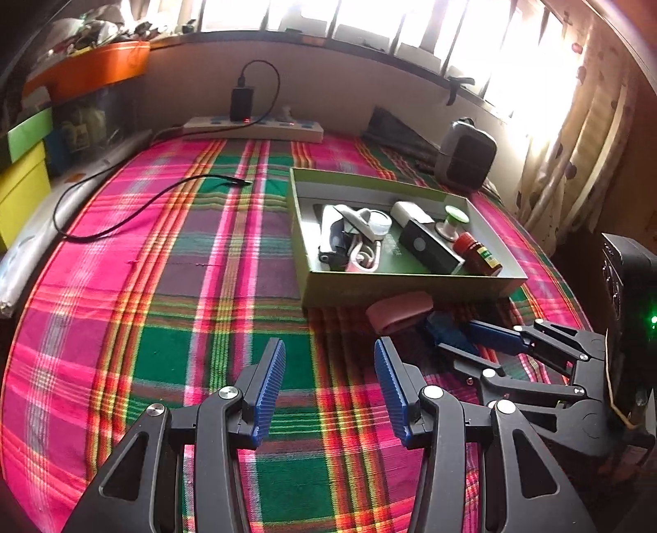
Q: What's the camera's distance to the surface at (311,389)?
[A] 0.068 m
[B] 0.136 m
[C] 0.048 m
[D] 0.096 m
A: B
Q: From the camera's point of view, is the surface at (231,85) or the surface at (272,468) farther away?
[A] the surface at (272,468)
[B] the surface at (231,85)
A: B
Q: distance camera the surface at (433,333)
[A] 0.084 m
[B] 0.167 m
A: B
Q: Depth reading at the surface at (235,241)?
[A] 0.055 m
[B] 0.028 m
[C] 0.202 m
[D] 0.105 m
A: C
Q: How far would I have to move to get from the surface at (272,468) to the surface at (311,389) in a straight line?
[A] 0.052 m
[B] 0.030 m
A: A
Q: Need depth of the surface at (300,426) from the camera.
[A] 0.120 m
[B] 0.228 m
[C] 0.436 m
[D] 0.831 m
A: A
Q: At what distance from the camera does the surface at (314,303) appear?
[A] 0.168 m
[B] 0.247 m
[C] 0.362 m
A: A
